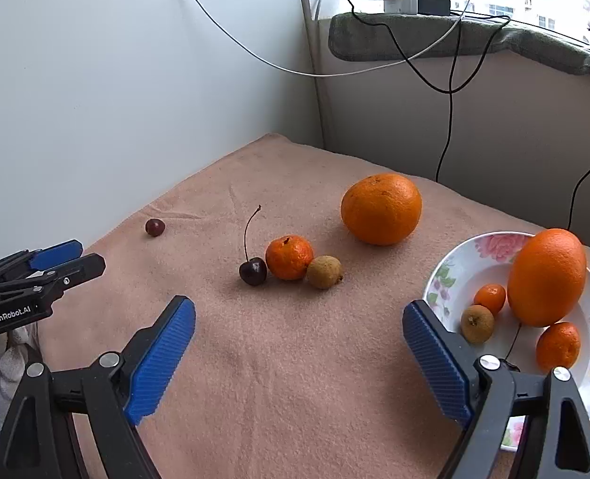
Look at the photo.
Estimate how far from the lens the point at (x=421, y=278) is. 22.6 cm
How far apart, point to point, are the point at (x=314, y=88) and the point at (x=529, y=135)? 39.7 cm
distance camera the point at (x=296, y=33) 42.0 cm
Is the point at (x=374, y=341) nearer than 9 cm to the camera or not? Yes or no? No
